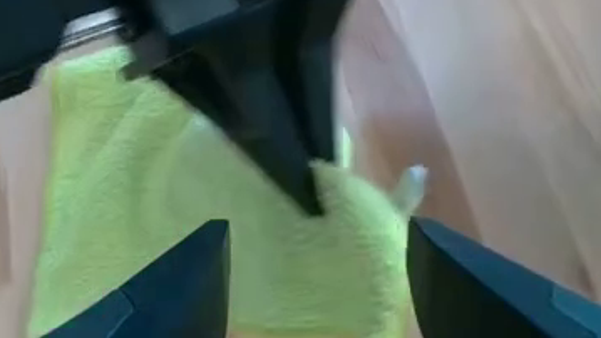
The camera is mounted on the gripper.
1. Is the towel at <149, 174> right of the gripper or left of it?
left
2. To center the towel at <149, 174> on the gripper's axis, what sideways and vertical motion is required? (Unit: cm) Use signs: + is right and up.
(-8.4, -7.8)
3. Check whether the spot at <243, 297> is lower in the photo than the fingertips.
yes
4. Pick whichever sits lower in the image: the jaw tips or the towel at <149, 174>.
the jaw tips
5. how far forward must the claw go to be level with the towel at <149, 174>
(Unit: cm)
21.6
